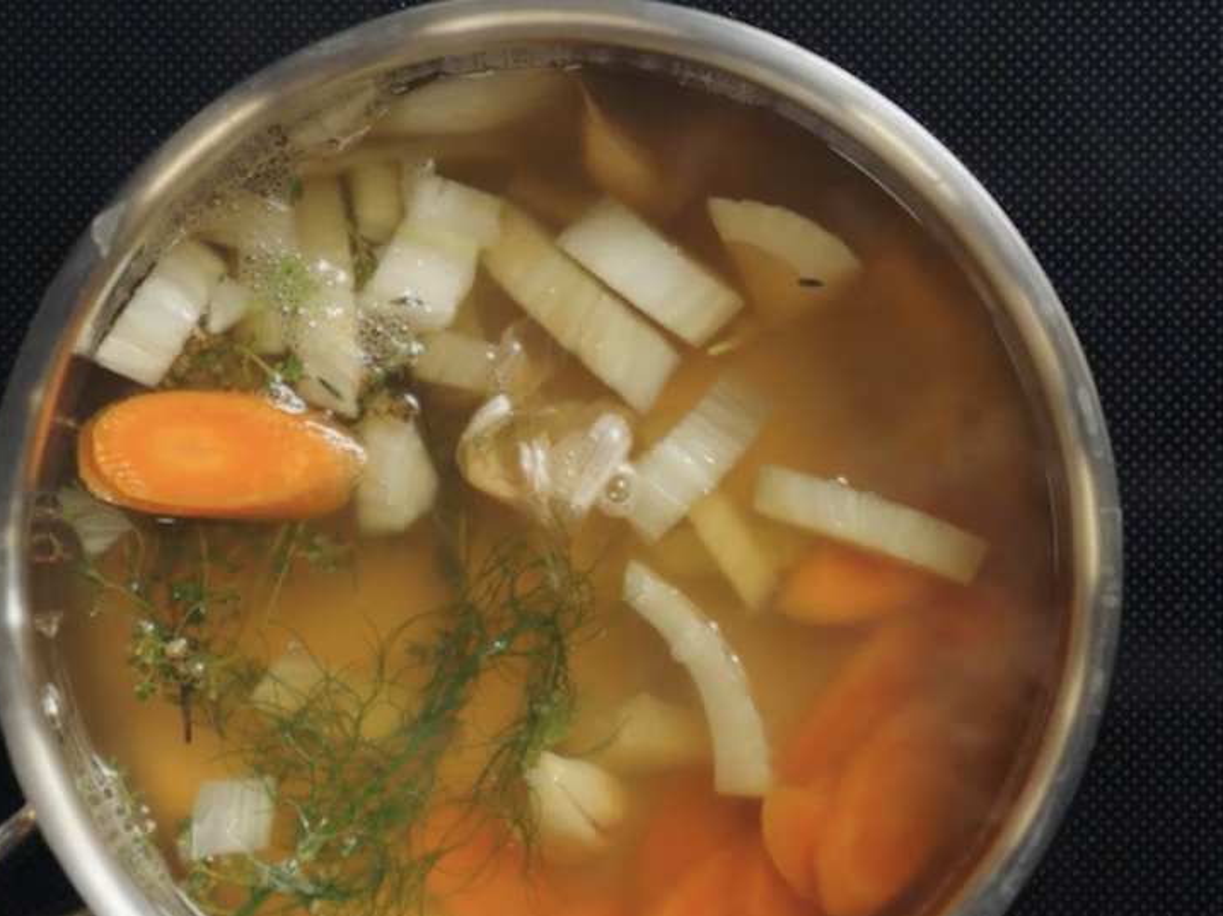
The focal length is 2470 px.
(1) So how far away from us is the surface at (800, 526) in this picture?
Solution: 0.447 m
(2) Depth reading at the carrot near (215, 458)?
Solution: 0.436 m
(3) Work out how far the chopped white vegetable near (326, 301) is from the camera's viewpoint.
Solution: 0.441 m
(4) Estimate how far from the lens the surface at (338, 713) is.
Solution: 0.446 m
